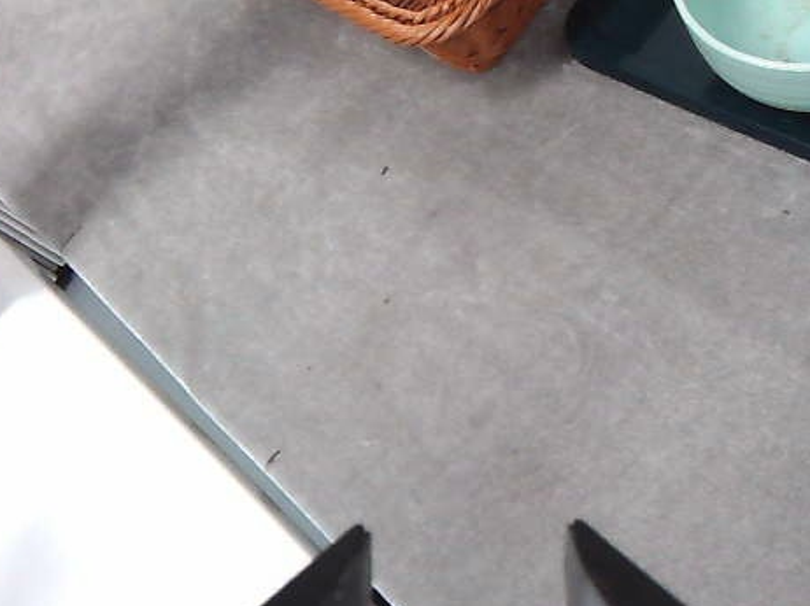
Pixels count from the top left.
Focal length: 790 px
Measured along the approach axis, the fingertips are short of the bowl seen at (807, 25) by 0.27 m.
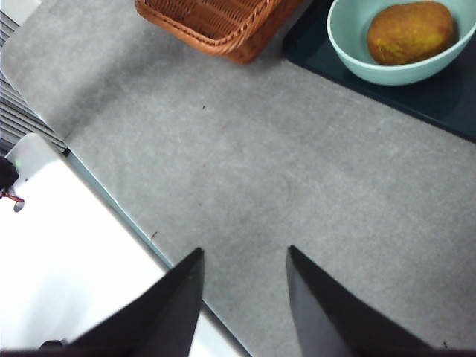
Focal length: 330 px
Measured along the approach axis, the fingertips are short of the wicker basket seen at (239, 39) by 0.25 m.
